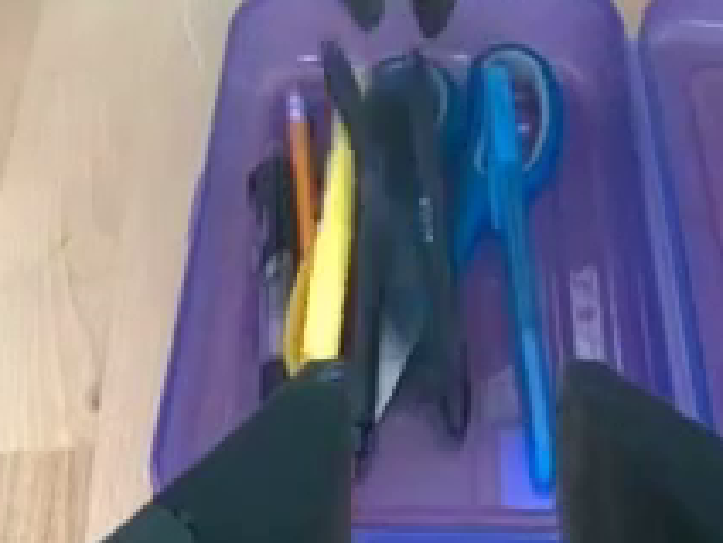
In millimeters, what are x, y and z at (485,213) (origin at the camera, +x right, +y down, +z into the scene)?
(41, -19, 366)

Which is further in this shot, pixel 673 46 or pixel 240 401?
pixel 673 46

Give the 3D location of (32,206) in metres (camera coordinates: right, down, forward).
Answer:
(-0.117, -0.023, 0.391)

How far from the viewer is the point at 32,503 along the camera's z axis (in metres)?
0.319

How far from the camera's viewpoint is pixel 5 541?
312mm

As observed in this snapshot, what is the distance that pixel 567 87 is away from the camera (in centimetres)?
40.9

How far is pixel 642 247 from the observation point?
14.28 inches

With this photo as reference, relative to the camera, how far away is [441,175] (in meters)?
0.371

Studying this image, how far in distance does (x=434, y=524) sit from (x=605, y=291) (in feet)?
0.325

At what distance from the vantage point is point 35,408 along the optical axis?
33.9 centimetres

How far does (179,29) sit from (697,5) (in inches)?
7.92

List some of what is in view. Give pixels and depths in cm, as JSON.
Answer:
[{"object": "yellow marker", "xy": [325, 274], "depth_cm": 33.6}]

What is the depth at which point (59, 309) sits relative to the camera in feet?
1.188

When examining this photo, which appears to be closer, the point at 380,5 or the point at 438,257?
the point at 380,5

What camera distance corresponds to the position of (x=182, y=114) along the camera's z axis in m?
0.415

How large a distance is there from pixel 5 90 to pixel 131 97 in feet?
0.168

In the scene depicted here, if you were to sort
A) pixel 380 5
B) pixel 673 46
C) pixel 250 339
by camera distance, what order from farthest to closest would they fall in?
pixel 673 46
pixel 250 339
pixel 380 5

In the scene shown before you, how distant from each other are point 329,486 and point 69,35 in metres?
0.398
